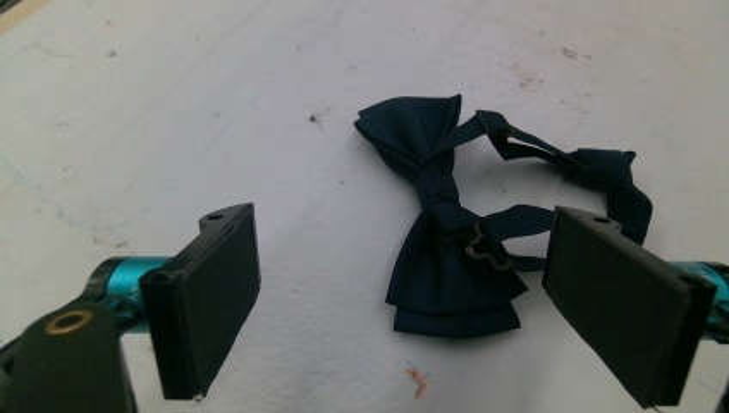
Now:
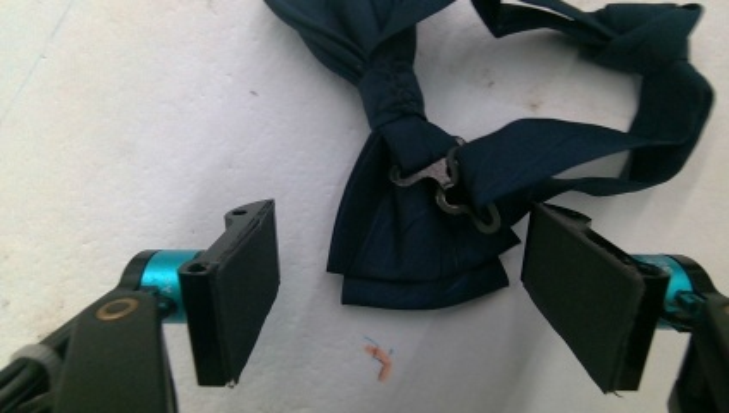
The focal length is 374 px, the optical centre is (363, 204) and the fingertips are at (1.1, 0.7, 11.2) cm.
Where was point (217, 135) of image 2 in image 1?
[313, 206]
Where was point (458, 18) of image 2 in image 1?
[482, 149]
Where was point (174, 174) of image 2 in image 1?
[279, 229]
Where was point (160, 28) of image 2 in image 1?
[286, 139]
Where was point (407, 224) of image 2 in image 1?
[444, 272]
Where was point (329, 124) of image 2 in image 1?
[392, 207]
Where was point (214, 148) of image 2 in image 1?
[309, 215]
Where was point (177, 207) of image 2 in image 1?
[278, 252]
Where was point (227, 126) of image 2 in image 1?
[321, 201]
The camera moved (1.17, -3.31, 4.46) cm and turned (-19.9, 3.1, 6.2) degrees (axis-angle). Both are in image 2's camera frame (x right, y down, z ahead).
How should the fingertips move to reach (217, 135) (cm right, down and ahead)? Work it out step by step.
Same point in image 1: (313, 206)
Lens distortion: small
With the camera's turn undone = (313, 206) rotated by (19.9, -3.1, -6.2) degrees = (282, 78)
Parallax in x = 282 - 217 = 65 px
Pixels from centre = 282 - 363 = -81 px
Depth = (focal length × move right - pixels from centre × move ahead) / parallax = (374 × 1.17 - (-81) × 4.46) / 65 = (437.58 - (-361.26)) / 65 = 798.84 / 65 = 12.3 cm
Right of the camera = (x - centre x) × depth / focal length = (217 - 363) × 12.3 / 374 = -4.8 cm
Down from the camera = (y - centre y) × depth / focal length = (135 - 204) × 12.3 / 374 = -2.3 cm
From the fingertips = (right, down, depth) - fingertips = (-4.8, -2.3, 12.3) - (1.1, 0.7, 11.2) = (-5.9, -3.0, 1.1) cm
Would the fingertips close on that exact spot? no
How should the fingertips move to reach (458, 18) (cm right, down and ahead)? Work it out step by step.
Same point in image 1: (482, 149)
Lens distortion: small
With the camera's turn undone = (482, 149) rotated by (19.9, -3.1, -6.2) degrees = (459, -8)
Parallax in y = -8 - 18 = -26 px
Pixels from centre = -8 - 204 = -212 px
Depth = (focal length × move down - pixels from centre × move ahead) / parallax = (374 × (-3.31) - (-212) × 4.46) / (-26) = (-1237.94 - (-945.52)) / (-26) = -292.42 / (-26) = 11.2 cm
Right of the camera = (x - centre x) × depth / focal length = (458 - 363) × 11.2 / 374 = 2.8 cm
Down from the camera = (y - centre y) × depth / focal length = (18 - 204) × 11.2 / 374 = -5.6 cm
From the fingertips = (right, down, depth) - fingertips = (2.8, -5.6, 11.2) - (1.1, 0.7, 11.2) = (1.7, -6.3, 0.0) cm
Would the fingertips close on that exact spot? no
